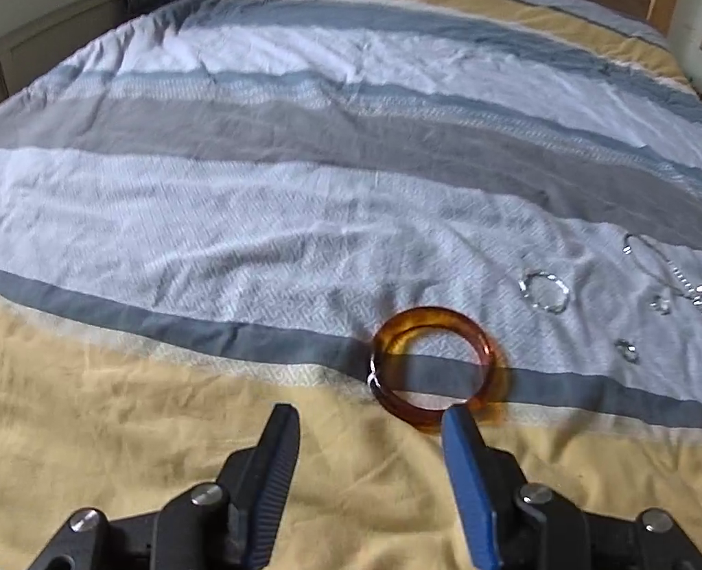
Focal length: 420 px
the point at (60, 492) observed depth: 0.169 meters
the point at (21, 361) distance to camera: 0.213 meters
distance the point at (57, 111) to the point at (21, 361): 0.460 meters
depth reading for the point at (637, 271): 0.308 meters
nearer the camera, the point at (224, 566) or the point at (619, 267): the point at (224, 566)
